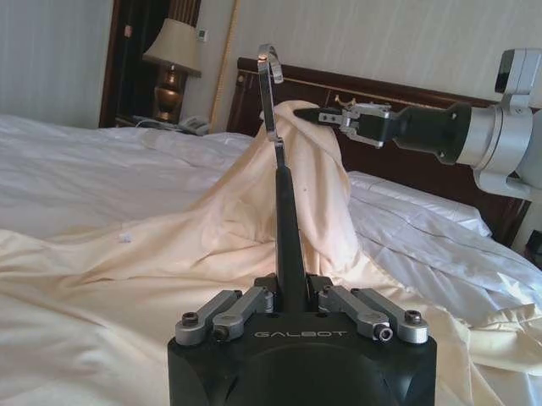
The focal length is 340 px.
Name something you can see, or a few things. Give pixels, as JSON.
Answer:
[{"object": "hanger", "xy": [287, 229]}]

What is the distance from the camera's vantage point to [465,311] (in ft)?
2.062

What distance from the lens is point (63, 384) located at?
0.248 metres

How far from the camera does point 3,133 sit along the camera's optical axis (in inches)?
39.26

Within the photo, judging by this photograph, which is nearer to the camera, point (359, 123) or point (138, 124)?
point (359, 123)

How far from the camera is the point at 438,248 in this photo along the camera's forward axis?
0.899 m

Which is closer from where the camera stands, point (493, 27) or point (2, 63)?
point (493, 27)

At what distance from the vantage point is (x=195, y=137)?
67.46 inches

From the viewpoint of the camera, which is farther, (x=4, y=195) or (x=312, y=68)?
(x=312, y=68)

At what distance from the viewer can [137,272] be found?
1.394ft

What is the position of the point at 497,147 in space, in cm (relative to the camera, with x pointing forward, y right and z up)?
(33.6, 22.8, 6.1)

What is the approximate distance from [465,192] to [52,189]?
1.784m

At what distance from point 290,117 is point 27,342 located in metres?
0.344

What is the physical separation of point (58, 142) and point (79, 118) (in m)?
2.697

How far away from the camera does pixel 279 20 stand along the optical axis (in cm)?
225.8

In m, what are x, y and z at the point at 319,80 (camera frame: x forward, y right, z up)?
(2.074, 0.292, 0.792)

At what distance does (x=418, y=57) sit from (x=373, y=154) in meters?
0.578

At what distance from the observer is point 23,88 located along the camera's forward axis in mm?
2877
